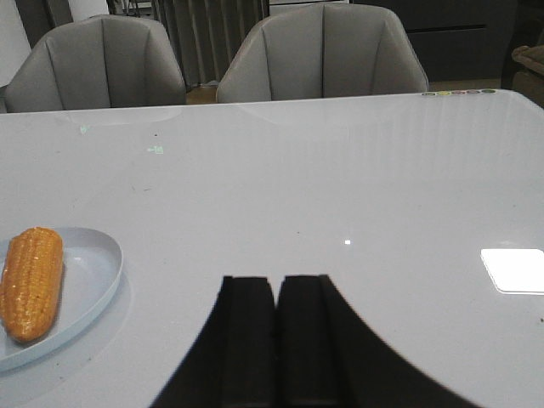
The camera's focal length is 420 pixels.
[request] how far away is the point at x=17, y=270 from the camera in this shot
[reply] Estimated at 36.0 centimetres.
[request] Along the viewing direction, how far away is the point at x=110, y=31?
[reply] It's 118.6 centimetres away.
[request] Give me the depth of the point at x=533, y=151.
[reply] Somewhere near 57.6 centimetres.
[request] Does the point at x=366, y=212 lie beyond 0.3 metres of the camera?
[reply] yes
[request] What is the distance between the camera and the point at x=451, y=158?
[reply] Looks like 57.7 centimetres.
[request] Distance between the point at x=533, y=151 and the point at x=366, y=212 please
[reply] I get 28.2 centimetres.
